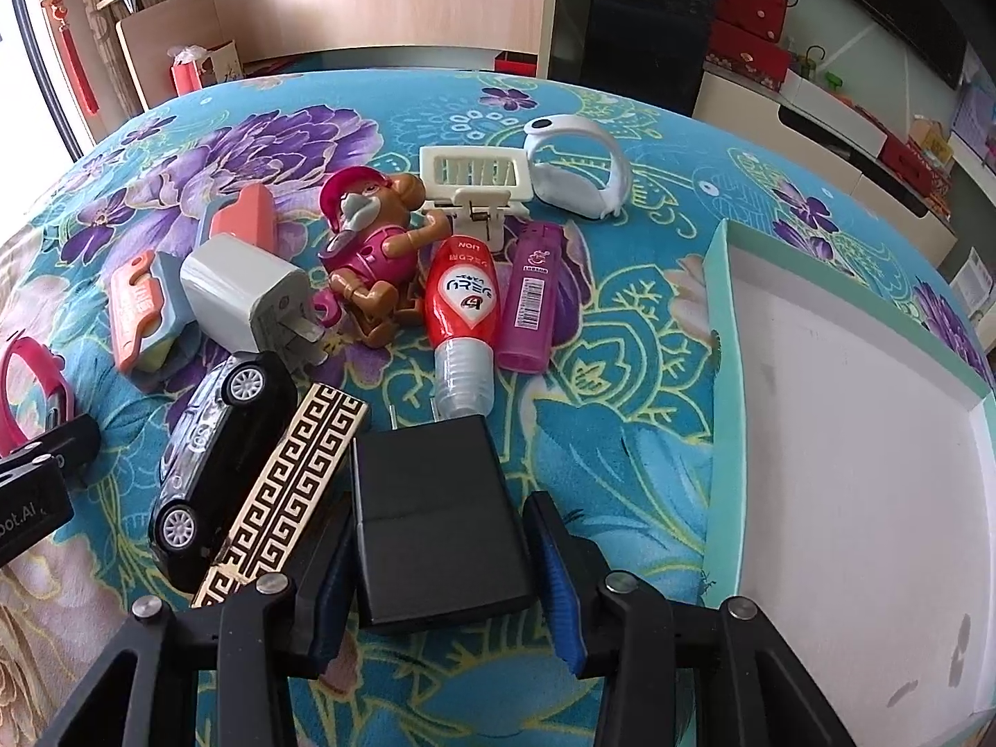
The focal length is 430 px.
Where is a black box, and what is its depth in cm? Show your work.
Position in the image: (436, 521)
Endpoints: (356, 537), (517, 513)
Size in the image = √((517 - 356)² + (537 - 513)²) = 163 px
Actual size ≈ 3.8 cm
Distance = focal length × actual size / size in the image = 430 × 3.8 / 163 = 10.0 cm
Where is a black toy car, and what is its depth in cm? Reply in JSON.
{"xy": [221, 431], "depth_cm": 10.2}
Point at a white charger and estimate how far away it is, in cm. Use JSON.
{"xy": [242, 293], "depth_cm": 11.7}
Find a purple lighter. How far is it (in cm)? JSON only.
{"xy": [530, 299], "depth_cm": 15.3}
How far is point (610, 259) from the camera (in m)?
0.179
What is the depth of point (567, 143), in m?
0.227
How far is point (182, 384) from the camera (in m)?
0.145
